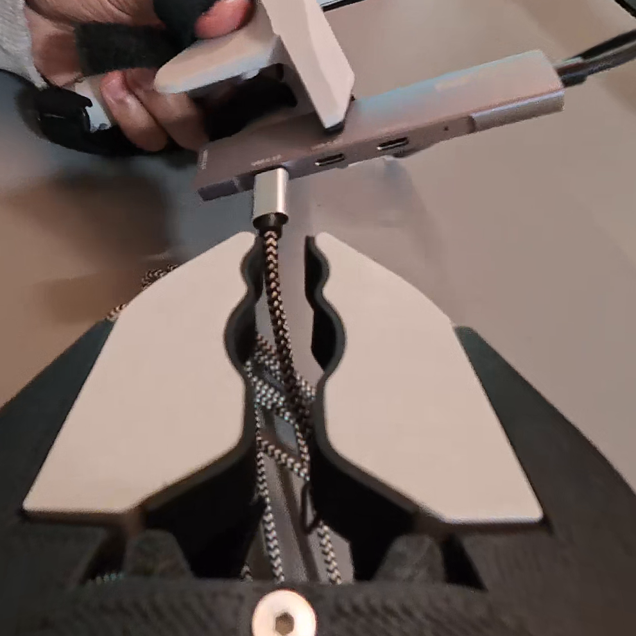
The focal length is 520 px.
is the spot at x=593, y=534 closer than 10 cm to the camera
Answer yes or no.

Yes

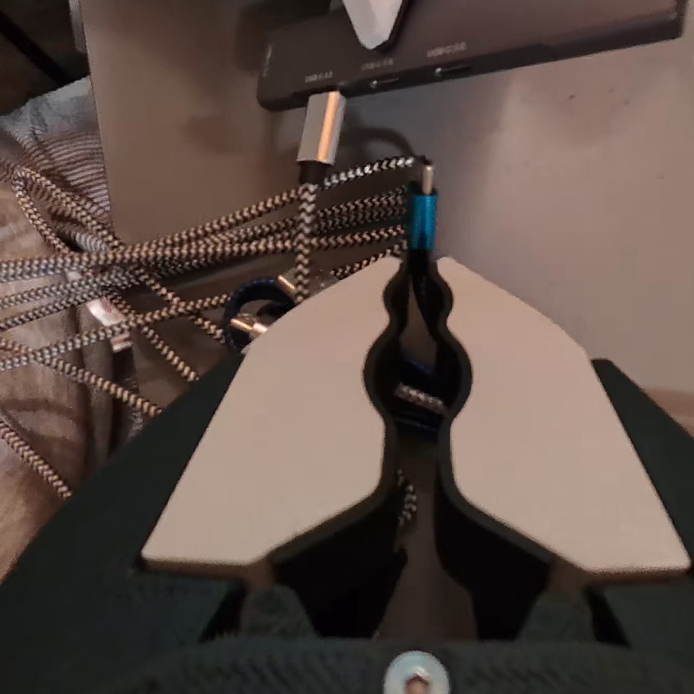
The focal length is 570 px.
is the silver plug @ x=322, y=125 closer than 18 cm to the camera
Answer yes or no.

Yes

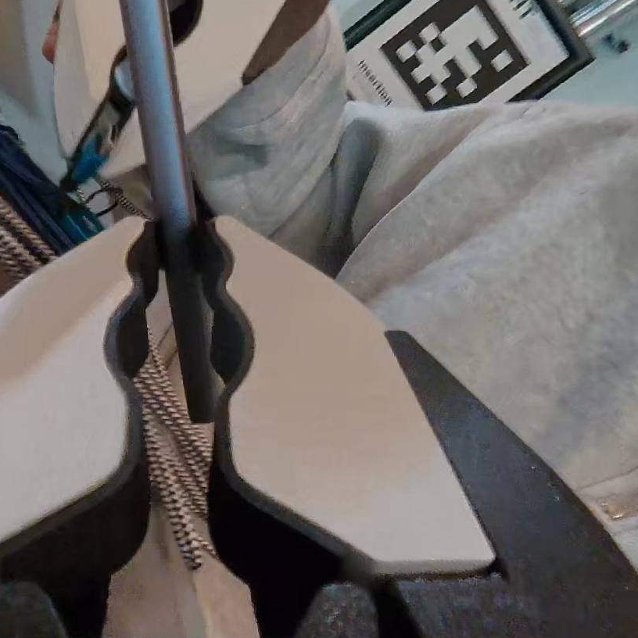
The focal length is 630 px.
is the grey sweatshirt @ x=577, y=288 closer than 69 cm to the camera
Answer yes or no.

Yes

